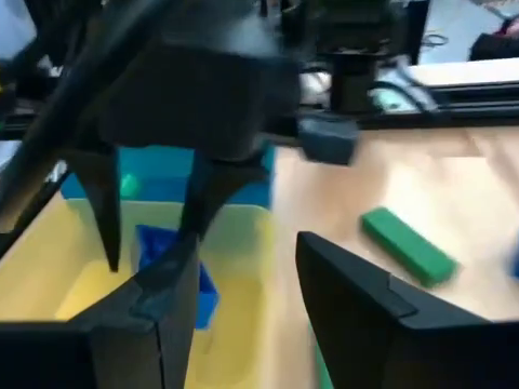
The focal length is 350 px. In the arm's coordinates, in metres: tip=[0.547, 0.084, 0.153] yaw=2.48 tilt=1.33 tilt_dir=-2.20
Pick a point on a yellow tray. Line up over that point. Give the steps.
Yellow tray: pixel (84, 285)
Going straight down, the gripper lands: below the image
Gap right in the image ≈ -0.146 m
Gap up in the image ≈ 0.129 m
Image right, in the arm's axes = (cos(yaw), sin(yaw)) = (cos(2.48), sin(2.48)) = (-0.789, 0.614)
Image up, in the arm's axes = (-sin(yaw), cos(yaw)) = (-0.614, -0.789)
Move = gap right × image right + gap up × image up = -0.146 × (-0.789, 0.614) + 0.129 × (-0.614, -0.789) = (0.036, -0.191) m
Target = tip + move = (0.547, 0.084) + (0.036, -0.191) = (0.583, -0.107) m
Distance to move = √(0.036² + (-0.191)²) = 0.194 m
Lined up to begin with (within 0.02 m)? 0.194 ≥ 0.02, so no
